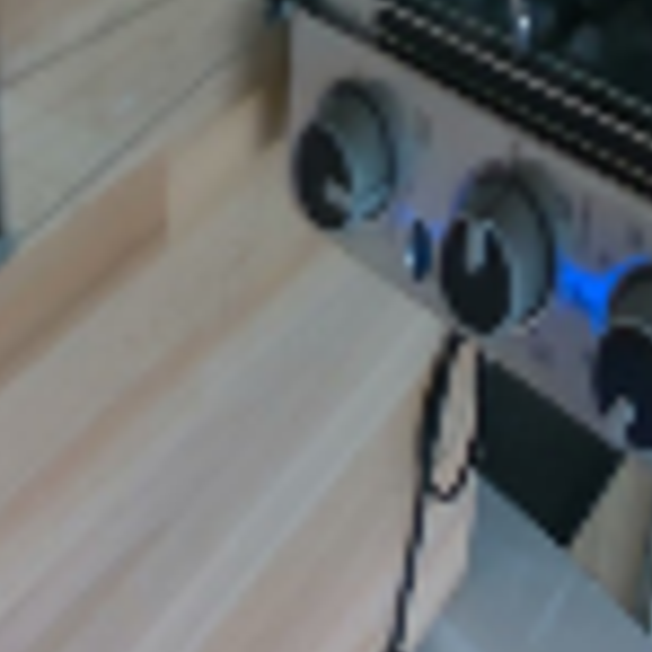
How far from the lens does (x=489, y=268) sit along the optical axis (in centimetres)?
37.9

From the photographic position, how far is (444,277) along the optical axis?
1.297ft

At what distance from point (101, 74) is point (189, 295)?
10.6cm

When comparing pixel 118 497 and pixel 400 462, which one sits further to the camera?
pixel 400 462

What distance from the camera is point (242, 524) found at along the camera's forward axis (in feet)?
1.83

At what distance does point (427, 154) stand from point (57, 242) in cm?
13.9

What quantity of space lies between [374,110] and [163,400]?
0.14 meters

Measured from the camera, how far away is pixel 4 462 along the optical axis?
39.9cm

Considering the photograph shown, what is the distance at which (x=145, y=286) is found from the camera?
0.44 meters

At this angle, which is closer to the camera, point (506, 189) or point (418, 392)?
point (506, 189)

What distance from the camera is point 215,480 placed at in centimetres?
52.6

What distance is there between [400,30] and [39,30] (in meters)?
0.14

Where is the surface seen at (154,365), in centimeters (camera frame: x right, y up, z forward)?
(-7.3, -1.3, 45.7)

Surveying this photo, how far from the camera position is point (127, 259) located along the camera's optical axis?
0.42m

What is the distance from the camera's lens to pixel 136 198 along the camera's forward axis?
16.44 inches

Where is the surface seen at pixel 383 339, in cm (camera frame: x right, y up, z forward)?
(3.3, -0.6, 63.1)
